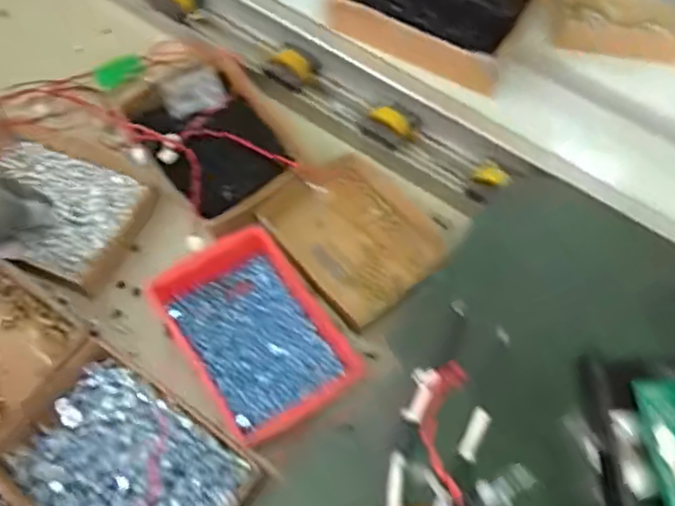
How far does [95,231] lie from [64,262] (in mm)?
47

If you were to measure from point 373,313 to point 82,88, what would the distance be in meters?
0.467

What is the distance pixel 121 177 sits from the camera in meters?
0.744

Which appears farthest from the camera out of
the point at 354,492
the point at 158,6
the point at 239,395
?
the point at 158,6

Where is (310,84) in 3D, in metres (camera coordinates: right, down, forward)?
(-0.033, -0.208, 0.793)

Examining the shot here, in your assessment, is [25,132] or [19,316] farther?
[25,132]

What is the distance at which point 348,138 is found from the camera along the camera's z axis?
0.761m

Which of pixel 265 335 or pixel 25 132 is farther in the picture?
pixel 25 132

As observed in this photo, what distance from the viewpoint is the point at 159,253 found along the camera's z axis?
0.712 metres

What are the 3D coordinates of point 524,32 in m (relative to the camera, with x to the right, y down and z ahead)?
(0.208, -0.247, 0.700)

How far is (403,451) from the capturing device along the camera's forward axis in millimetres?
532

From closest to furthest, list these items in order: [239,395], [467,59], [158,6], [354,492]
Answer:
[354,492], [239,395], [467,59], [158,6]

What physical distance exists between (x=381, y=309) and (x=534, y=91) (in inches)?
12.08

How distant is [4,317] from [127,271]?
12.7 cm

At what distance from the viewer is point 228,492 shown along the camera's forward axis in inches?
22.47

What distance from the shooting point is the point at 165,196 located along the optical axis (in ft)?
2.339

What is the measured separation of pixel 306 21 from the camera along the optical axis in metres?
0.772

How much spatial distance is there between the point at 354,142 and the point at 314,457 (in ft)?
1.204

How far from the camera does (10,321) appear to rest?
68.1 cm

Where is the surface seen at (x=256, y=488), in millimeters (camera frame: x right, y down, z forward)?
(-71, 209, 570)

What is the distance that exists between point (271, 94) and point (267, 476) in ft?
1.484

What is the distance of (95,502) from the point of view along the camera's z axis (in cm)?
57.6
